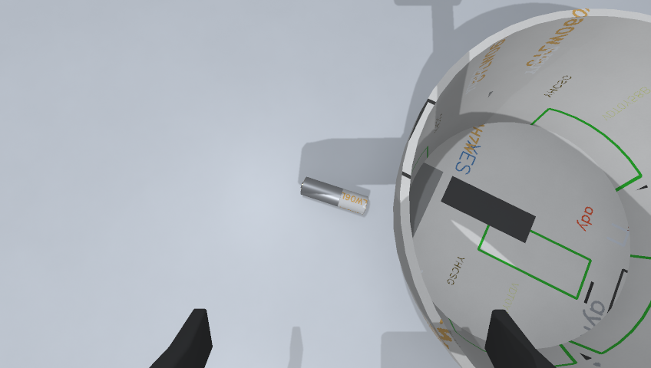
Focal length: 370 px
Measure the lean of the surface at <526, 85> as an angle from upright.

13°.

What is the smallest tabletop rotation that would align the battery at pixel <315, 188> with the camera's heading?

74°.

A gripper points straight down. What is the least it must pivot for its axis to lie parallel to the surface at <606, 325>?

17°.

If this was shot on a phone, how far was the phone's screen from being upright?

78°.

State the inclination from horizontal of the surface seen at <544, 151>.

0°.

